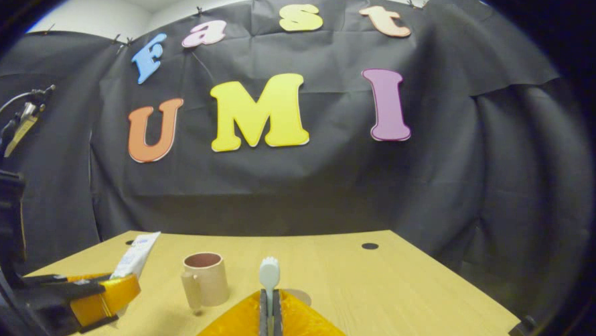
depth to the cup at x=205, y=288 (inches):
12
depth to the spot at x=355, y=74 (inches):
29
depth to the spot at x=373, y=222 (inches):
29
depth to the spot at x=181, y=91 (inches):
32
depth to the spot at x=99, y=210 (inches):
28
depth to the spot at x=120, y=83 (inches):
32
